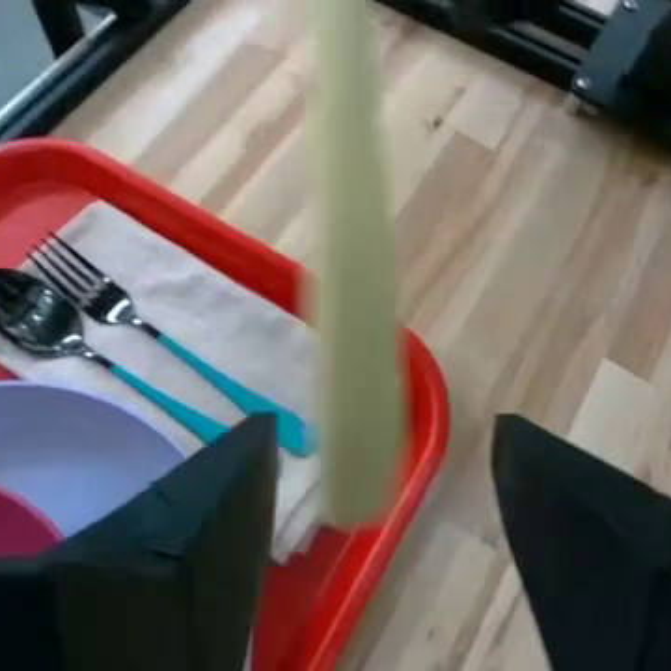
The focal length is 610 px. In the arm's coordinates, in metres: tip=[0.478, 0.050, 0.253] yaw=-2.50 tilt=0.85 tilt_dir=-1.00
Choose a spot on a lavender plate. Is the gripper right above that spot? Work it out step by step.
Lavender plate: at (21, 448)
Going straight down, the gripper lands at: (324, 593)
Offset right in the image ≈ -0.167 m
Offset up in the image ≈ 0.070 m
Image right, in the arm's axes = (cos(yaw), sin(yaw)) = (cos(-2.50), sin(-2.50)) = (-0.801, -0.598)
Image up, in the arm's axes = (-sin(yaw), cos(yaw)) = (0.598, -0.801)
Move = offset right × image right + offset up × image up = -0.167 × (-0.801, -0.598) + 0.070 × (0.598, -0.801) = (0.176, 0.044) m
New position = tip + move = (0.478, 0.050) + (0.176, 0.044) = (0.654, 0.094) m
Distance to move = √(0.176² + 0.044²) = 0.181 m
Lined up (within 0.02 m)? 0.181 ≥ 0.02, so no
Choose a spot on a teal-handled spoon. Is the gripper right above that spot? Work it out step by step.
Teal-handled spoon: at (92, 306)
Going straight down, the gripper lands at: (324, 593)
Offset right in the image ≈ -0.145 m
Offset up in the image ≈ 0.160 m
Image right, in the arm's axes = (cos(yaw), sin(yaw)) = (cos(-2.50), sin(-2.50)) = (-0.801, -0.598)
Image up, in the arm's axes = (-sin(yaw), cos(yaw)) = (0.598, -0.801)
Move = offset right × image right + offset up × image up = -0.145 × (-0.801, -0.598) + 0.160 × (0.598, -0.801) = (0.212, -0.041) m
New position = tip + move = (0.478, 0.050) + (0.212, -0.041) = (0.690, 0.009) m
Distance to move = √(0.212² + (-0.041)²) = 0.216 m
Lined up (within 0.02 m)? 0.216 ≥ 0.02, so no
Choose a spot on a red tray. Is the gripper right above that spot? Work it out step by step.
Red tray: at (118, 196)
Going straight down, the gripper lands at: (324, 593)
Offset right in the image ≈ -0.142 m
Offset up in the image ≈ 0.241 m
Image right, in the arm's axes = (cos(yaw), sin(yaw)) = (cos(-2.50), sin(-2.50)) = (-0.801, -0.598)
Image up, in the arm's axes = (-sin(yaw), cos(yaw)) = (0.598, -0.801)
Move = offset right × image right + offset up × image up = -0.142 × (-0.801, -0.598) + 0.241 × (0.598, -0.801) = (0.258, -0.108) m
New position = tip + move = (0.478, 0.050) + (0.258, -0.108) = (0.736, -0.058) m
Distance to move = √(0.258² + (-0.108)²) = 0.280 m
Lined up (within 0.02 m)? 0.280 ≥ 0.02, so no
